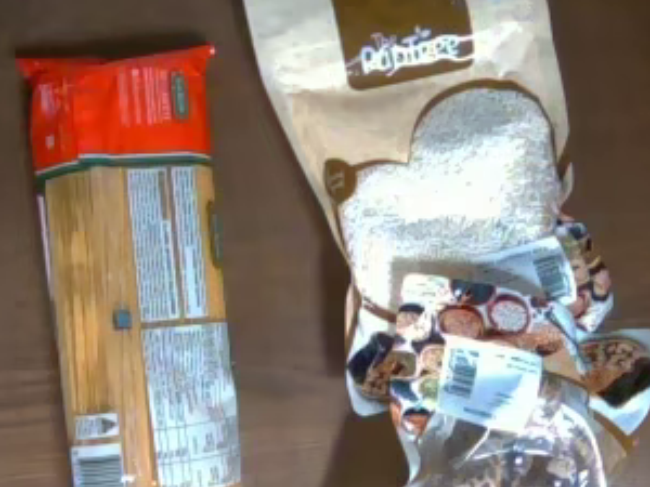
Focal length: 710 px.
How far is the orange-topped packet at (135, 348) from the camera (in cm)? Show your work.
Physical size ≈ 8.0 cm
Endpoints: (59, 355), (226, 341)
Apparent size = sqrt((226 - 59)^2 + (355 - 341)^2) = 168 px
Distance = focal length * physical size / apparent size = 710 * 8.0 / 168 = 33.8 cm
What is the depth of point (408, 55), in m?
0.375
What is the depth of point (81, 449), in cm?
33.3
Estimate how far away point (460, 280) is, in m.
0.348
